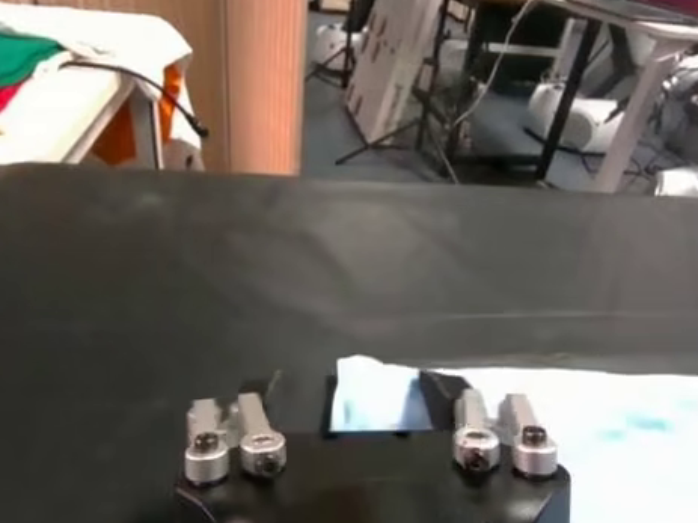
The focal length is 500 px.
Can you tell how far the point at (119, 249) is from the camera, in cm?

29.3 cm

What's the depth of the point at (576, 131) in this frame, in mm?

2555 mm

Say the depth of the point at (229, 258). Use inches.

11.7 in

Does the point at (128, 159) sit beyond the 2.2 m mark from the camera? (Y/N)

N

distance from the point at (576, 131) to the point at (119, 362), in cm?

274.4 cm

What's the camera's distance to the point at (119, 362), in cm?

22.6 cm

